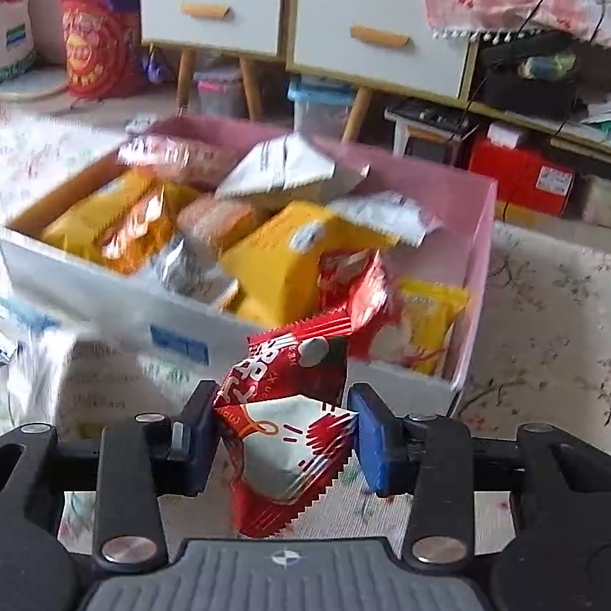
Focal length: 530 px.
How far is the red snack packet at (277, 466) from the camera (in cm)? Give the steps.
Real size ≈ 2.6 cm
Endpoints: (237, 472), (348, 456)
Apparent size = √((348 - 237)² + (472 - 456)²) = 112 px
Depth = focal length × real size / apparent size = 530 × 2.6 / 112 = 12.3 cm
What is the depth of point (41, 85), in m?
1.477
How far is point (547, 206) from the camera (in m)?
1.031
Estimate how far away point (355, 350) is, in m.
0.209
